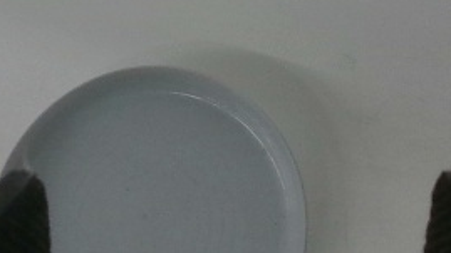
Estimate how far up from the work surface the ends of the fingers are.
Approx. 0.337m.
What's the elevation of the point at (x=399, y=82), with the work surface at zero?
Approx. 0.000m.
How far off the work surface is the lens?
Approx. 0.458m.
